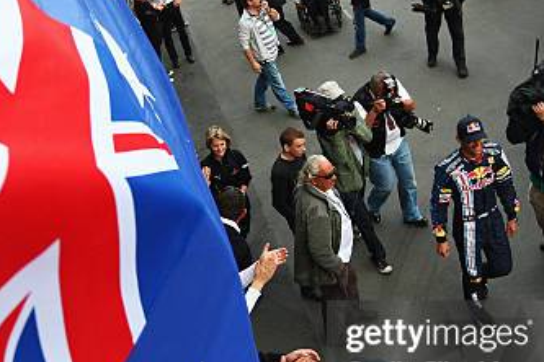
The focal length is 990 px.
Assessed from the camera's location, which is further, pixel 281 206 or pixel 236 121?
pixel 236 121

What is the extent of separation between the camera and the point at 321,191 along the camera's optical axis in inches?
245

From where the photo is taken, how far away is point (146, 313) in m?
2.03

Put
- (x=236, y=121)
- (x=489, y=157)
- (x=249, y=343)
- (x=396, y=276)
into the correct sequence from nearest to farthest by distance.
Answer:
1. (x=249, y=343)
2. (x=489, y=157)
3. (x=396, y=276)
4. (x=236, y=121)

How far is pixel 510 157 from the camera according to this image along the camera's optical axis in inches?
334

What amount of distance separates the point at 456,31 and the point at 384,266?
10.6ft

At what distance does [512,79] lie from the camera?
32.3ft

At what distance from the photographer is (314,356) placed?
5030mm

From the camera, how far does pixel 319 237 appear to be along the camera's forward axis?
6309 mm

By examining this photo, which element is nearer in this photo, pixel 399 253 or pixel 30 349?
pixel 30 349

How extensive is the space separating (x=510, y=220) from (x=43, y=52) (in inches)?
202

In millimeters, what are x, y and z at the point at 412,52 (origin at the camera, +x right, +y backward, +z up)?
(1497, -10765, 1364)

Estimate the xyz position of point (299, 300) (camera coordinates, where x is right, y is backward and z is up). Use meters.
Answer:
(0.21, -7.37, -0.89)

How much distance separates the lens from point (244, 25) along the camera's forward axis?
9567mm

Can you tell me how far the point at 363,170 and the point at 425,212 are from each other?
1.10 meters

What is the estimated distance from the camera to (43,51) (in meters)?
1.84

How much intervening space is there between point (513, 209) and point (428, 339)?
1.08m

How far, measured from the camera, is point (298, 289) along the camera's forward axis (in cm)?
751

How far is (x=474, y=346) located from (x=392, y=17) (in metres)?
5.79

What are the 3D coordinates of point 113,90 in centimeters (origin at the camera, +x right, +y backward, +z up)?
(-33, -206, 19)

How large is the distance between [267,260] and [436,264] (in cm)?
235

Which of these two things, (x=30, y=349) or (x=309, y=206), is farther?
(x=309, y=206)

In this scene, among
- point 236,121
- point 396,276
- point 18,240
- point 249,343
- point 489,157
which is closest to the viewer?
point 18,240
